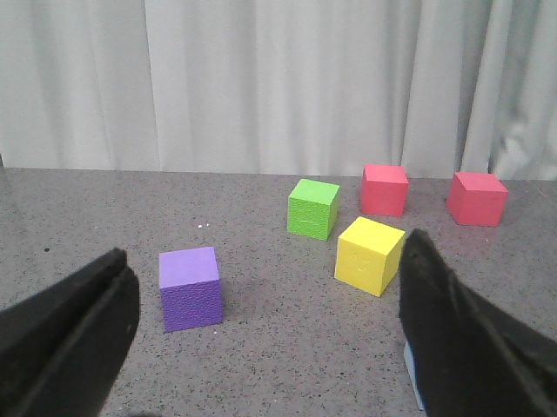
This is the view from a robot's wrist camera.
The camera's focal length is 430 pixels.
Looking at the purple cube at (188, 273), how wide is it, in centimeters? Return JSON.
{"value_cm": 5.9}
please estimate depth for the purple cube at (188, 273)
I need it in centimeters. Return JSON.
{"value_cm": 44.4}
